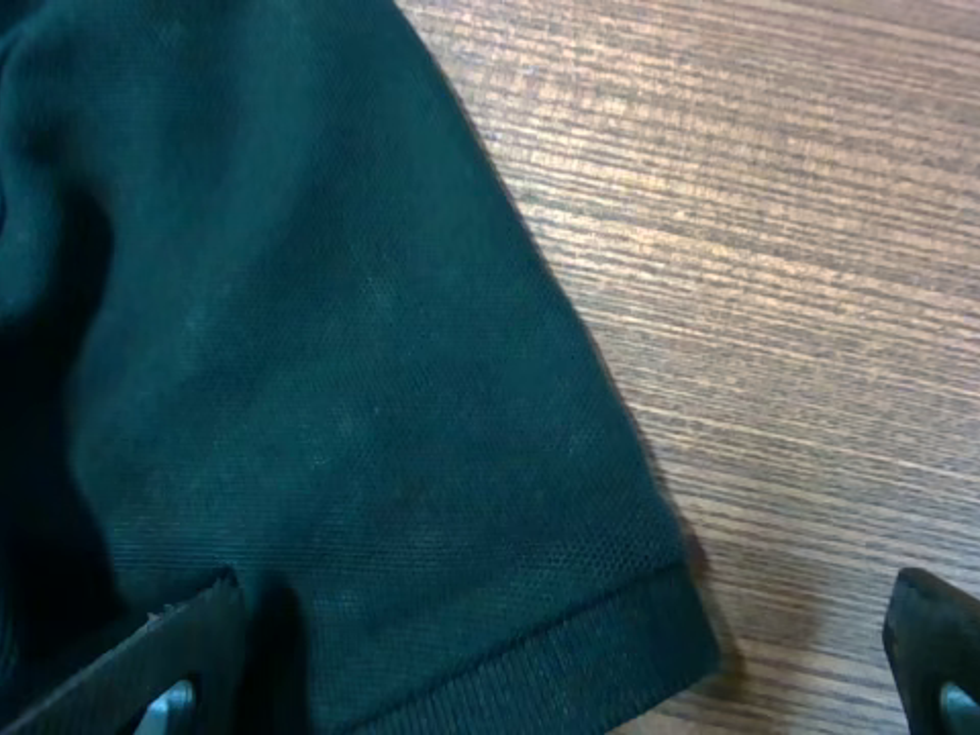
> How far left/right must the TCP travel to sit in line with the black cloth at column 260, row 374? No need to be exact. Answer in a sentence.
I'd say 53 millimetres to the left.
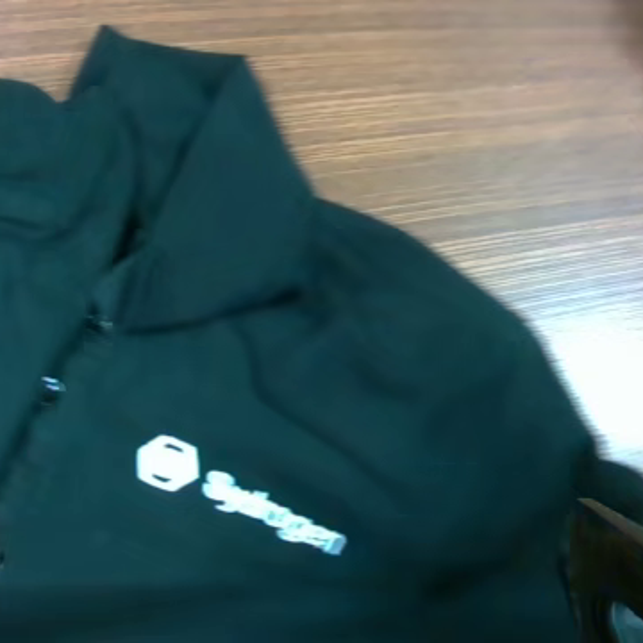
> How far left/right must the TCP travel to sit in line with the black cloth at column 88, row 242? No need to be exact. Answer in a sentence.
I'd say 83 millimetres to the left.
